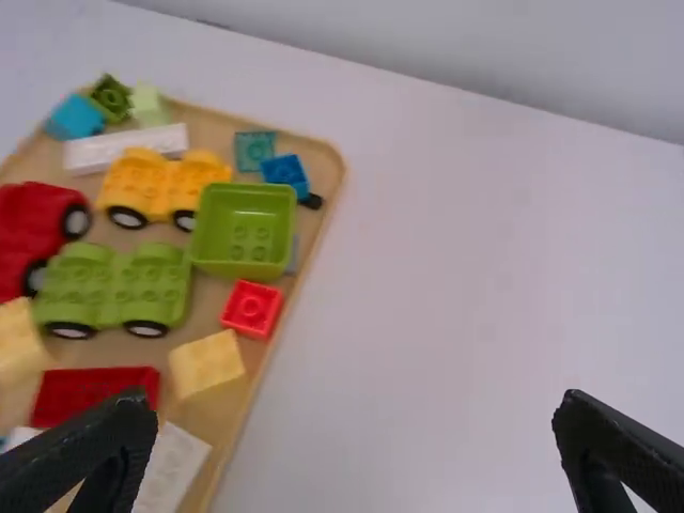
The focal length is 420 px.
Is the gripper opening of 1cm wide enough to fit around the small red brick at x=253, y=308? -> No
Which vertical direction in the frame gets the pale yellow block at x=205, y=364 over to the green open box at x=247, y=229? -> Up
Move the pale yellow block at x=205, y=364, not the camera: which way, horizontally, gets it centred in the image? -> Right
